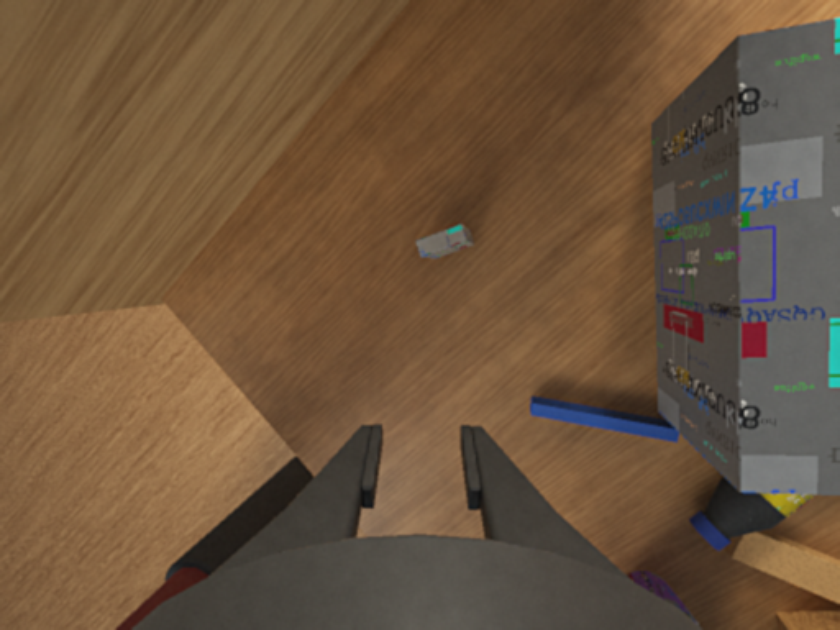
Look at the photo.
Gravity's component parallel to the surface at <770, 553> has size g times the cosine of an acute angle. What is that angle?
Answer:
90°
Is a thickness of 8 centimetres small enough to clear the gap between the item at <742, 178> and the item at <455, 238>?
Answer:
Yes
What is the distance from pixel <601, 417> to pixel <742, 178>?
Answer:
22 centimetres
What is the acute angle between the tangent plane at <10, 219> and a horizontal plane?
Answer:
90°
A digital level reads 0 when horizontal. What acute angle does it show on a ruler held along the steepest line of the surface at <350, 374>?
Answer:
0°
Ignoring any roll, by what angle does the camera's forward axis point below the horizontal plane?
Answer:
76°
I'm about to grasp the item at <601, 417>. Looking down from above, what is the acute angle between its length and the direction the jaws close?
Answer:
7°
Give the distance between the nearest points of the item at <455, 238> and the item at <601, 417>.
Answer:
16 centimetres
